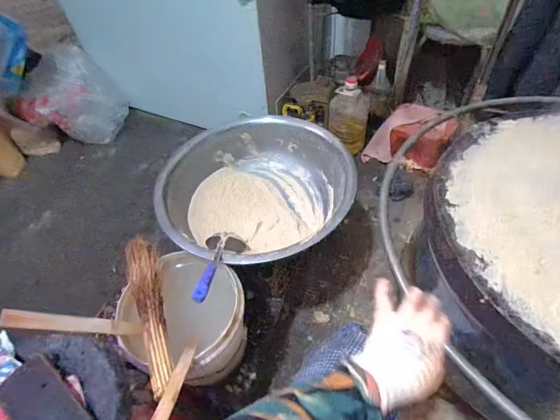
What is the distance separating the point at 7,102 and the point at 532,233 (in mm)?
1736

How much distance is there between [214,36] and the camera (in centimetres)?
201.0

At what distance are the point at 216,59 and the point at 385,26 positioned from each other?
119.4 centimetres

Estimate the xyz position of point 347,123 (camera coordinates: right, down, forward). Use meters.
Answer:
(0.281, -0.356, 1.329)

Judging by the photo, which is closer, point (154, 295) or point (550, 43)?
point (154, 295)

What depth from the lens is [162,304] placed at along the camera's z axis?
661 mm

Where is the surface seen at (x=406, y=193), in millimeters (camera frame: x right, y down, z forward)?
(501, -65, 1276)

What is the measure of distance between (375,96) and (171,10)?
1.21m

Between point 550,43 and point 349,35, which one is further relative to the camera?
point 349,35

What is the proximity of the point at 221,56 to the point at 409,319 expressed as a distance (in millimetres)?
2109

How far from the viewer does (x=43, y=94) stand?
1.39m

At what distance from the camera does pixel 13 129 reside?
1510 mm

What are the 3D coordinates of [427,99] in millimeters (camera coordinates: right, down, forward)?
(675, -506, 1475)

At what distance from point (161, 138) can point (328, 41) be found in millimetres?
1053

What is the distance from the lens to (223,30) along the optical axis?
2.01 metres

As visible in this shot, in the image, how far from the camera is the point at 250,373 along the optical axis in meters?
0.82

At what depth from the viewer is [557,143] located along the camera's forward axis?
65.7cm

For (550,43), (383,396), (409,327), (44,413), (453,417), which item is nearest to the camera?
(383,396)

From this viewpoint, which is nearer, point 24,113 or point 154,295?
point 154,295

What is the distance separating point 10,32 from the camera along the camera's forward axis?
1272 millimetres

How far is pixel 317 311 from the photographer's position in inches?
41.88

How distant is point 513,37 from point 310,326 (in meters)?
1.25

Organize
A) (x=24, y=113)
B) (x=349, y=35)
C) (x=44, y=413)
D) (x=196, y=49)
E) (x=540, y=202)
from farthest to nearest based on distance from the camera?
(x=196, y=49) > (x=349, y=35) > (x=24, y=113) > (x=540, y=202) > (x=44, y=413)
